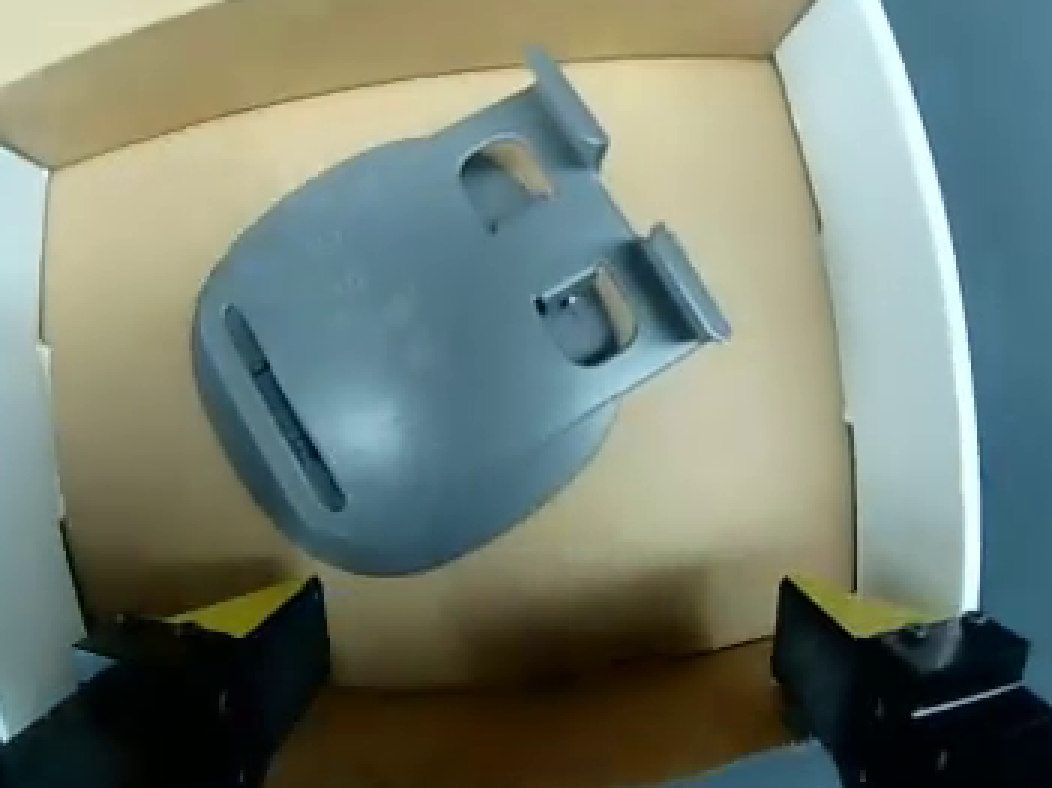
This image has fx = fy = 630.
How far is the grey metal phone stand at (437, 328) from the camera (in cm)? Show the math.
Actual size ≈ 8.0 cm
Edges: (333, 168), (548, 496)
Apparent size = √((548 − 333)² + (496 − 168)²) = 392 px
Depth = focal length × actual size / apparent size = 630 × 8.0 / 392 = 12.9 cm
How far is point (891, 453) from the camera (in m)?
0.127
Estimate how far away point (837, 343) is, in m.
0.136
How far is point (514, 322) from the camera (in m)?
0.121
